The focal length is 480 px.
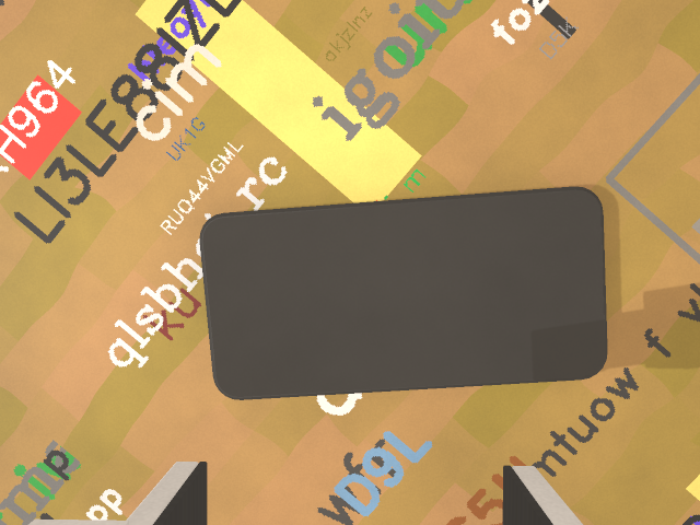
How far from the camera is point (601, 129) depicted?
192mm

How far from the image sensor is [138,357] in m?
0.206

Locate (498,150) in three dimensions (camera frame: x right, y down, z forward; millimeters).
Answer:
(60, -45, 194)

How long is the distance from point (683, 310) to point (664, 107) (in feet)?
0.269

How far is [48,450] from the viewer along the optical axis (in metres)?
0.211

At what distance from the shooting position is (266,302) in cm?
19.4

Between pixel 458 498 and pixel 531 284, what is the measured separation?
0.097 m

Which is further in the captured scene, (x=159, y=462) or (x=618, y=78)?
(x=159, y=462)

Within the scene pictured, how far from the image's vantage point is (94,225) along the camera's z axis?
202 mm

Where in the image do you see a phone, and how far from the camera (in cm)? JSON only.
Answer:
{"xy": [406, 294], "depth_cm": 19.2}

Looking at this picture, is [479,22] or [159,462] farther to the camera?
[159,462]

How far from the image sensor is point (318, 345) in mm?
195

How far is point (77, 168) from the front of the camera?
201mm

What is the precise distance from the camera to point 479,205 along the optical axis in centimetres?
18.8

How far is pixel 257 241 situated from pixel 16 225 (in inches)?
4.14

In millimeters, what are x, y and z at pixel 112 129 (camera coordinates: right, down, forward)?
(-98, -55, 199)

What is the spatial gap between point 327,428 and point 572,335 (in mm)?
108
